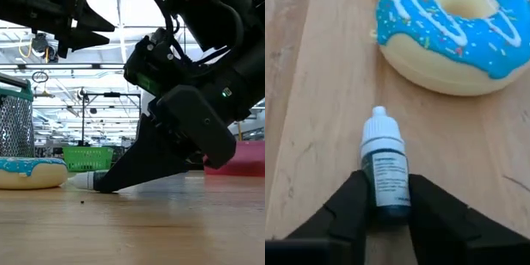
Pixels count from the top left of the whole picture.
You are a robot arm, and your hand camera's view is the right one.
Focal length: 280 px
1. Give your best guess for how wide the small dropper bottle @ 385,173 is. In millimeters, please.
17 millimeters.
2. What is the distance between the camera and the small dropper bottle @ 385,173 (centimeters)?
9.8 centimeters.
